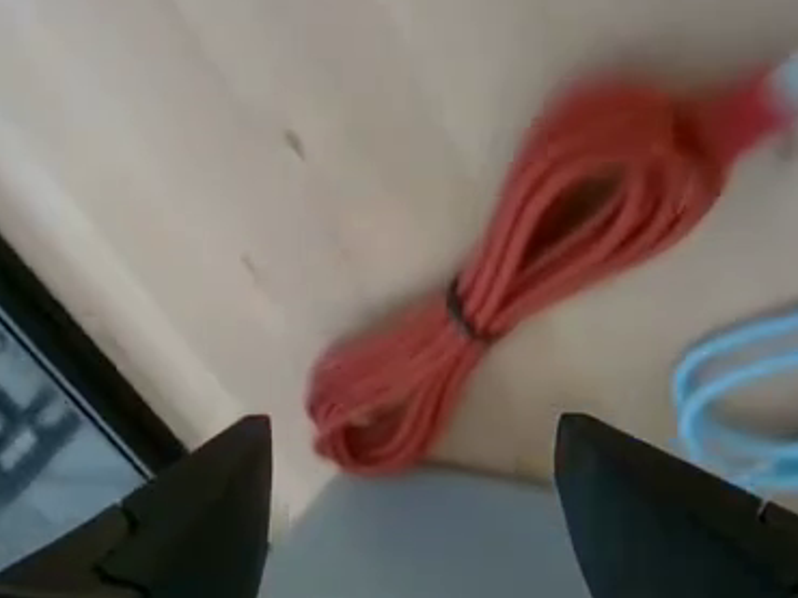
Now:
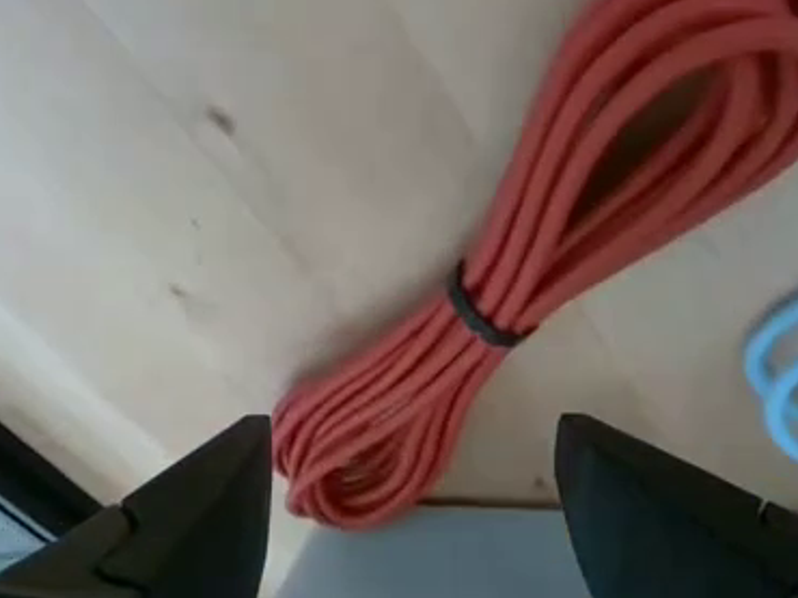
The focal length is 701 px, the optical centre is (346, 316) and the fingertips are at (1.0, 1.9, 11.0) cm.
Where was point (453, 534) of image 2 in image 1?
[443, 491]
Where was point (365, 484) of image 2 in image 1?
[375, 442]
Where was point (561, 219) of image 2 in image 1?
[517, 258]
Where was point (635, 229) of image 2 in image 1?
[564, 274]
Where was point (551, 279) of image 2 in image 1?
[510, 299]
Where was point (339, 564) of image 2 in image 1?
[352, 505]
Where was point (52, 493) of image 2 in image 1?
[129, 412]
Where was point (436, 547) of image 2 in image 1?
[428, 499]
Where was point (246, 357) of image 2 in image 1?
[295, 320]
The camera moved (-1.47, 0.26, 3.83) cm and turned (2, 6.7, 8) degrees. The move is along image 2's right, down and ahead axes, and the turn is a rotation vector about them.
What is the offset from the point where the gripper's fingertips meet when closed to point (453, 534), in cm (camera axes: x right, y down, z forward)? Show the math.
Same point in image 1: (443, 491)
Lens distortion: small
Without the rotation = (443, 491) rotated by (-2, -6.7, -8) degrees = (386, 506)
Shift in x = 386 - 453 = -67 px
Pixels from centre = 386 - 346 = 40 px
Depth = (focal length * move right - pixels from centre * move ahead) / shift = (701 * (-1.47) - 40 * 3.83) / (-67) = (-1030.47 - 153.2) / (-67) = -1183.67 / (-67) = 17.7 cm
Right of the camera = (x - centre x) * depth / focal length = (453 - 346) * 17.7 / 701 = 2.7 cm
Down from the camera = (y - centre y) * depth / focal length = (534 - 316) * 17.7 / 701 = 5.5 cm
From the fingertips = (right, down, depth) - fingertips = (2.7, 5.5, 17.7) - (1.0, 1.9, 11.0) = (1.7, 3.6, 6.7) cm
Between the fingers? no
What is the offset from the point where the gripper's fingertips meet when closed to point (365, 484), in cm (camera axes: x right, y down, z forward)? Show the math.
Same point in image 1: (375, 442)
Lens distortion: small
Without the rotation = (375, 442) rotated by (-2, -6.7, -8) degrees = (312, 468)
Shift in x = 312 - 365 = -53 px
Pixels from centre = 312 - 346 = -34 px
Depth = (focal length * move right - pixels from centre * move ahead) / shift = (701 * (-1.47) - (-34) * 3.83) / (-53) = (-1030.47 - (-130.22)) / (-53) = -900.25 / (-53) = 17.0 cm
Right of the camera = (x - centre x) * depth / focal length = (365 - 346) * 17.0 / 701 = 0.5 cm
Down from the camera = (y - centre y) * depth / focal length = (484 - 316) * 17.0 / 701 = 4.1 cm
From the fingertips = (right, down, depth) - fingertips = (0.5, 4.1, 17.0) - (1.0, 1.9, 11.0) = (-0.5, 2.2, 6.0) cm
Between the fingers? no
